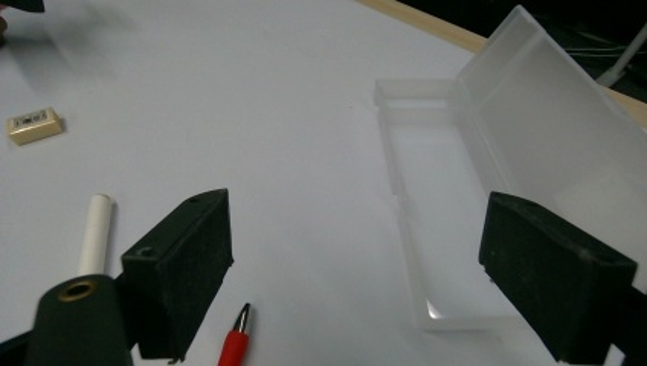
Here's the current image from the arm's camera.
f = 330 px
How much farther than the spot at pixel x=521, y=261 is the spot at pixel x=441, y=278 from the camera in centimeters? 11.5
How much farther than the spot at pixel x=405, y=284 is the spot at pixel x=38, y=182 from the camera in centimeters? 4.8
How much farther than the box seen at x=435, y=206 is the spot at pixel x=217, y=57 from the camera in centimeters? 12.7
Can you tell how far the spot at pixel x=241, y=31 is from the camera in centimeters? 39.9
Let me know the depth of the spot at pixel x=455, y=218. [centimeters] 22.5
What's the straight distance from the spot at pixel x=405, y=284 over to the spot at pixel x=455, y=218 in centimeters? 6.3
How far are the box seen at x=435, y=206 and the spot at pixel x=38, y=182 from each other in centimeters? 28.8
